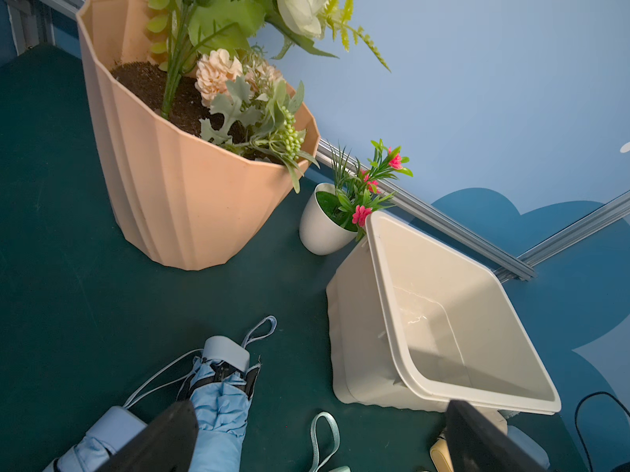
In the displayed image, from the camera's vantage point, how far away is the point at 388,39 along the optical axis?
0.421m

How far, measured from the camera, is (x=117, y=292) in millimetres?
261

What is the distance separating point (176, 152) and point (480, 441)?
0.205 metres

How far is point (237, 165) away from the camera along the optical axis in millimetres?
193

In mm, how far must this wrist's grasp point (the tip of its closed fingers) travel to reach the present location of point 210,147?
158

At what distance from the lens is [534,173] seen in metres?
0.588

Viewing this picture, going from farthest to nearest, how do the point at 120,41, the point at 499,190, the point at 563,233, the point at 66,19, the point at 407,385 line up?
the point at 563,233 → the point at 499,190 → the point at 66,19 → the point at 120,41 → the point at 407,385

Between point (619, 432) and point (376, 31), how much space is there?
0.848 meters

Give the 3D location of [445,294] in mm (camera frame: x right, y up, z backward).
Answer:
(237, -101, -468)

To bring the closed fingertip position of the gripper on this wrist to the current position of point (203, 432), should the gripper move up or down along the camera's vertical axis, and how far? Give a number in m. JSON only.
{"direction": "down", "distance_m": 0.082}

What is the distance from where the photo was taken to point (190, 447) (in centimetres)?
8.6

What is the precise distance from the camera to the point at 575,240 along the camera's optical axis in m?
0.679

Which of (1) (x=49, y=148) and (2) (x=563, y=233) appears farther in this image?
(2) (x=563, y=233)

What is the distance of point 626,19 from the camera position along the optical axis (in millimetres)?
405

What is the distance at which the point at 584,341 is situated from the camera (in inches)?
23.63

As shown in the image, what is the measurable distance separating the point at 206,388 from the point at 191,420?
147mm

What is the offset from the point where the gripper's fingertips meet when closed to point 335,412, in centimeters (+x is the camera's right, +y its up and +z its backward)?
(2.2, -14.0, -20.9)

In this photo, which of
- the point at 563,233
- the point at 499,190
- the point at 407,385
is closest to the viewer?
the point at 407,385

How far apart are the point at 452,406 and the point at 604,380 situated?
78.7 centimetres

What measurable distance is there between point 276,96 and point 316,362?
0.277 metres

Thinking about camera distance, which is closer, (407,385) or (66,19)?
(407,385)

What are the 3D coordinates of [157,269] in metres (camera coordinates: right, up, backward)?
(-0.172, -0.036, -0.292)

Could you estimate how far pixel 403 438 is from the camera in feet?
1.070

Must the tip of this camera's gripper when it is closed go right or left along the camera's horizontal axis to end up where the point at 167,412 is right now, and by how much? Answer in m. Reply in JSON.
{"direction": "left", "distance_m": 0.050}

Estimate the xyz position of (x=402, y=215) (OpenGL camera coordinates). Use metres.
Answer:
(0.213, 0.043, -0.641)

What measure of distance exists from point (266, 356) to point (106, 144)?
23.7 centimetres

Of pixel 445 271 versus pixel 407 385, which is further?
pixel 445 271
